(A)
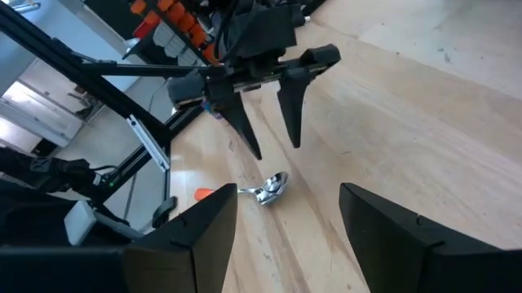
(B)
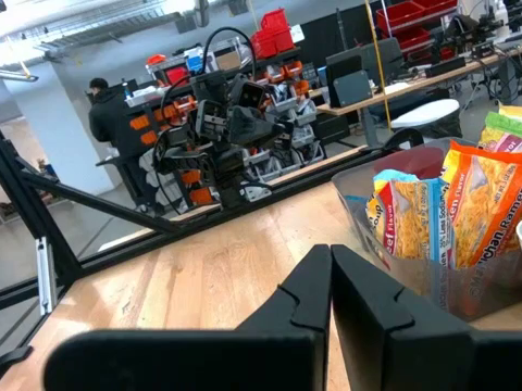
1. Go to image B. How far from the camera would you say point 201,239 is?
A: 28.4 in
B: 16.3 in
A
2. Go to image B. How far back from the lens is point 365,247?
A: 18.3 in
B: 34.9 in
A
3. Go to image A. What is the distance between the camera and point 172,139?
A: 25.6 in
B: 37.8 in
A
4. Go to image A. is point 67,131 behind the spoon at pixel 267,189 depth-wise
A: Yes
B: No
A
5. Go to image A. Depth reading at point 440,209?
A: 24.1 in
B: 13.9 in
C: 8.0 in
C
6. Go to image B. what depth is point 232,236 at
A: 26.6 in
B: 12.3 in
A
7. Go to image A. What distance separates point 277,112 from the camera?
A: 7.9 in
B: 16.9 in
B
